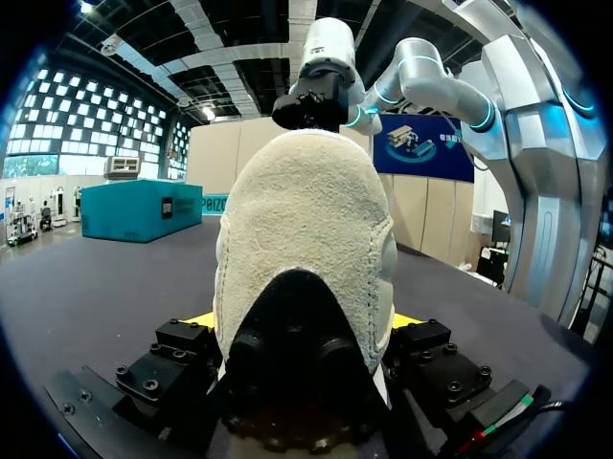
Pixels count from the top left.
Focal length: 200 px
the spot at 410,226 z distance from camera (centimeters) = 219.6
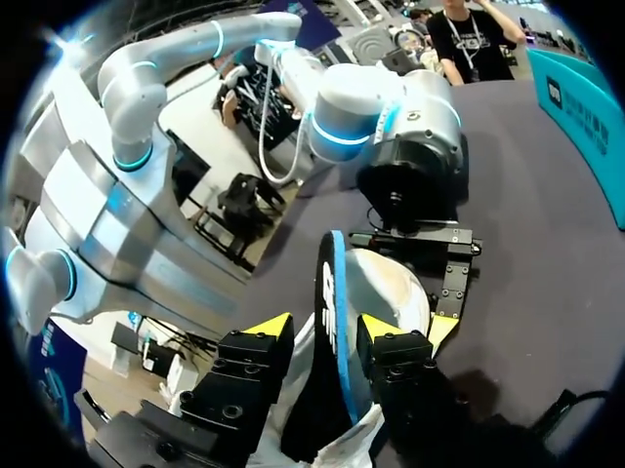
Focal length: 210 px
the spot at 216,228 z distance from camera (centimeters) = 250.8
